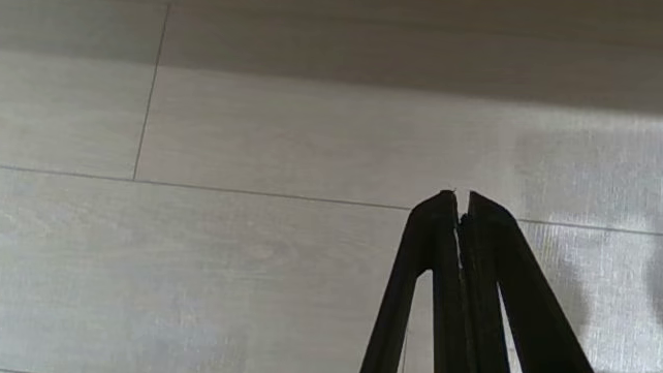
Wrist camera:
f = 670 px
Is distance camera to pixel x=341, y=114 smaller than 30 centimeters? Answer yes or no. no
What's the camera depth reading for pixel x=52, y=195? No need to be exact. roughly 70 centimeters
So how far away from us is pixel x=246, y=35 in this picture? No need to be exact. roughly 72 centimeters
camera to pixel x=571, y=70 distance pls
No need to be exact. roughly 67 centimeters
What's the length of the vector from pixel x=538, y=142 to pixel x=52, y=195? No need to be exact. roughly 49 centimeters
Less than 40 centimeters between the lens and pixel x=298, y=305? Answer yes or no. no
